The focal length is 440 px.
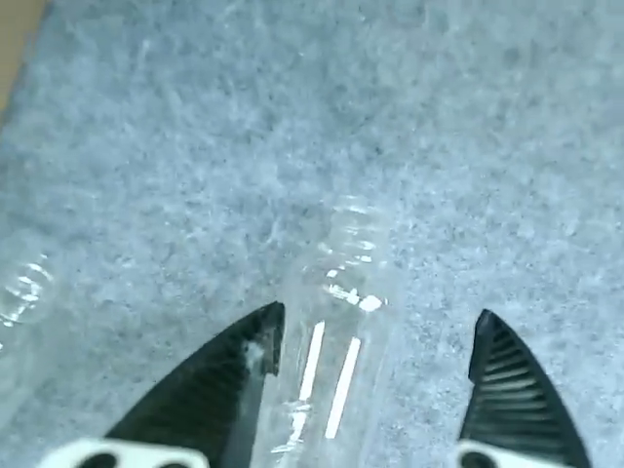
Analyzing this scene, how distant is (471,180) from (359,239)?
44 mm

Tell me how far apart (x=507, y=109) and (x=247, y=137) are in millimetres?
88

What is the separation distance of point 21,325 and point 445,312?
0.15 m

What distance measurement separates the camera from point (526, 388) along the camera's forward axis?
0.09 m

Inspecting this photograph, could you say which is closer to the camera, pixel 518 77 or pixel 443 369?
pixel 518 77

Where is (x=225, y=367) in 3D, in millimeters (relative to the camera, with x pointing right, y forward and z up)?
(-21, 96, -29)

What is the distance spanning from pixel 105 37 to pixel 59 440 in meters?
0.15

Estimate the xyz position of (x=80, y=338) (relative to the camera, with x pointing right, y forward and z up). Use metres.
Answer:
(-0.088, 0.160, -0.038)

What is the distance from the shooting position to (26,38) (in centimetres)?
13.3

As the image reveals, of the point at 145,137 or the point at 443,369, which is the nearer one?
the point at 145,137

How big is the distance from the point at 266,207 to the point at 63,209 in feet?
0.22

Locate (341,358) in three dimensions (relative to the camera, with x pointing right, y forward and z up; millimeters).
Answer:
(7, 170, -48)

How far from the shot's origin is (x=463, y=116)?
149 millimetres

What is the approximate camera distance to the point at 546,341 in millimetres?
176

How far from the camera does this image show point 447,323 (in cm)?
17.0

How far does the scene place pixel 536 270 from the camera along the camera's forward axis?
0.17 m

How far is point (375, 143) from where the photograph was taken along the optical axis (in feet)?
0.49

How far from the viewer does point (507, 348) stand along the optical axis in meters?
0.10

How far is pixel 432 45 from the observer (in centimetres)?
14.2
